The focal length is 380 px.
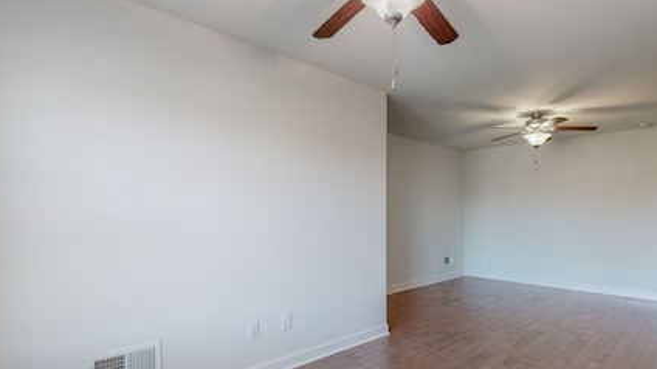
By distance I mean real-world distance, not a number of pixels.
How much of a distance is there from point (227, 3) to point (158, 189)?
1245 mm

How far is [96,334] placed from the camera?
2352mm

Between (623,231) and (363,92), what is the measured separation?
467 cm

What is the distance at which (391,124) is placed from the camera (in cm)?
539

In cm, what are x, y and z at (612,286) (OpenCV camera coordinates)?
(444, 158, 521)

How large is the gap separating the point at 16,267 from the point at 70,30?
132cm

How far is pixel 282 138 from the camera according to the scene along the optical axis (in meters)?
3.23

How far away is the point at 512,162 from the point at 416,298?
3.16m

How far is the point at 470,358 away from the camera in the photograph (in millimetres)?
3083

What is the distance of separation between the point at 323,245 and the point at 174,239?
4.09ft

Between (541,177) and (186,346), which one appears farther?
(541,177)

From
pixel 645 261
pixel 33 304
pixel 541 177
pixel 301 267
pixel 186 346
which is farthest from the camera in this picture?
pixel 541 177

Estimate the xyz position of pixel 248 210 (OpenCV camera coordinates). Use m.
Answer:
(-0.58, 0.21, 3.01)

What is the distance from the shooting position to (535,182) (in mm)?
6217

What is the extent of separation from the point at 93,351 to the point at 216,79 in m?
1.89

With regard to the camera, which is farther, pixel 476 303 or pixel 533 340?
pixel 476 303

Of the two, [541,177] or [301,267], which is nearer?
[301,267]

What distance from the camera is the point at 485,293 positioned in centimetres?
553

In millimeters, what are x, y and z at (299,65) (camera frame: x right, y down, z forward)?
(-205, -987, 3353)

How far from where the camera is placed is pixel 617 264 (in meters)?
5.20

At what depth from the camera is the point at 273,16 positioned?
263 cm

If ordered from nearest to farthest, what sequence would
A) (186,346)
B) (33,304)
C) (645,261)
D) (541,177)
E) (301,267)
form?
1. (33,304)
2. (186,346)
3. (301,267)
4. (645,261)
5. (541,177)

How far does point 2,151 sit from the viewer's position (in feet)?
7.15
